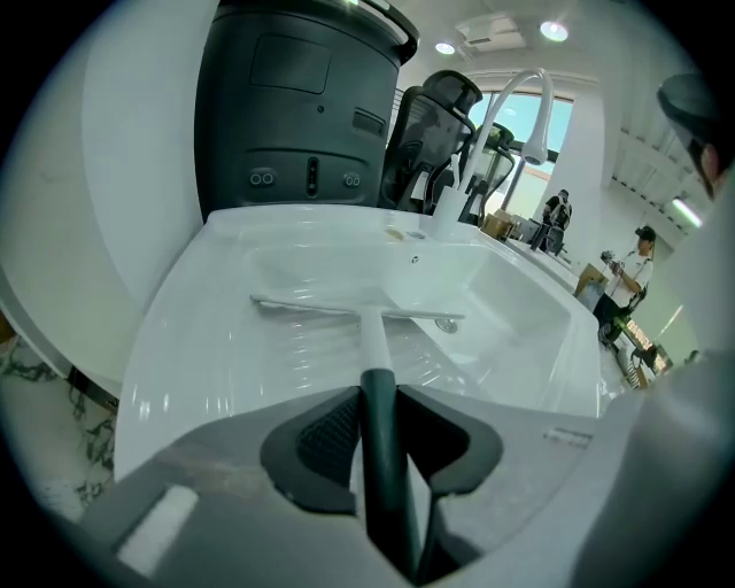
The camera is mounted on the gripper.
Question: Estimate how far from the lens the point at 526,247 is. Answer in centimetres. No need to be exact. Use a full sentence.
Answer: The point at 526,247 appears at a camera distance of 75 cm.

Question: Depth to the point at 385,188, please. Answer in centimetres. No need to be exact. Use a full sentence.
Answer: In camera coordinates, the point at 385,188 has a depth of 84 cm.

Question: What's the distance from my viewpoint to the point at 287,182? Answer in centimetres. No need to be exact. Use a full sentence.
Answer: The point at 287,182 has a depth from the camera of 32 cm.

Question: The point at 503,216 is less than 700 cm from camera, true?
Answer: Yes

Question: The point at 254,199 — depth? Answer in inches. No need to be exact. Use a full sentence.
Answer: The range from the camera to the point at 254,199 is 12 in.

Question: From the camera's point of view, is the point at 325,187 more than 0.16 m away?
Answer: Yes

